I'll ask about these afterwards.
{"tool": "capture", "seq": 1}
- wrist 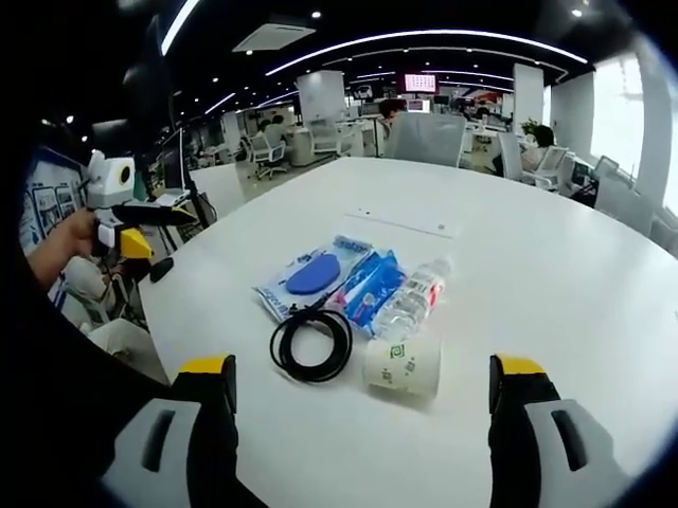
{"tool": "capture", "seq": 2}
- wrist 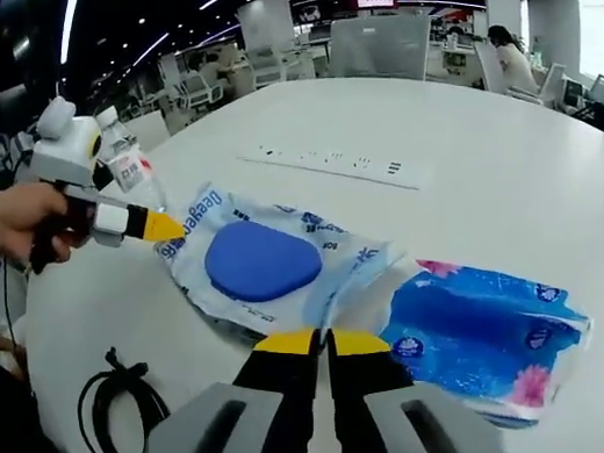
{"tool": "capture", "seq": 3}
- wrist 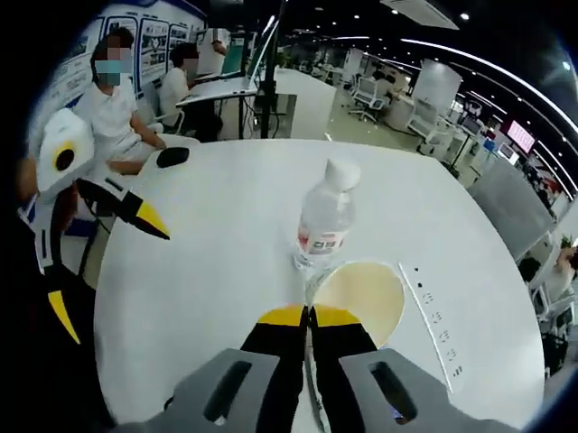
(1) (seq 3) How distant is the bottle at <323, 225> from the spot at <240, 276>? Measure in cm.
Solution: About 15.5 cm.
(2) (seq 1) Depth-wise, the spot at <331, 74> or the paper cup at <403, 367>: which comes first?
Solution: The paper cup at <403, 367>.
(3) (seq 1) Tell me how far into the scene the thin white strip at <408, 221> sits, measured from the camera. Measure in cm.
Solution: About 55.3 cm.
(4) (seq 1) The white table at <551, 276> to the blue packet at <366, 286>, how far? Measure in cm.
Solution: About 40.0 cm.
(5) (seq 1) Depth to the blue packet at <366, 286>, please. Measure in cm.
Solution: About 34.4 cm.
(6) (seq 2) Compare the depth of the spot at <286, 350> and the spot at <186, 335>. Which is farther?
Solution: The spot at <186, 335>.
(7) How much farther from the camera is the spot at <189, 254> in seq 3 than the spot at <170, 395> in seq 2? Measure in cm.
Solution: 10.7 cm.
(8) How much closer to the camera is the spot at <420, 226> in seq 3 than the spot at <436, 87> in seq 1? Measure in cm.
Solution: 198.8 cm.
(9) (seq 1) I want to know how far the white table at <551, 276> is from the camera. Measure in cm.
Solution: About 34.8 cm.
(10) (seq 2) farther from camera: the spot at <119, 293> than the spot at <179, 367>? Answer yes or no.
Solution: Yes.
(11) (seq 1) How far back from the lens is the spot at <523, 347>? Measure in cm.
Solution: About 25.2 cm.
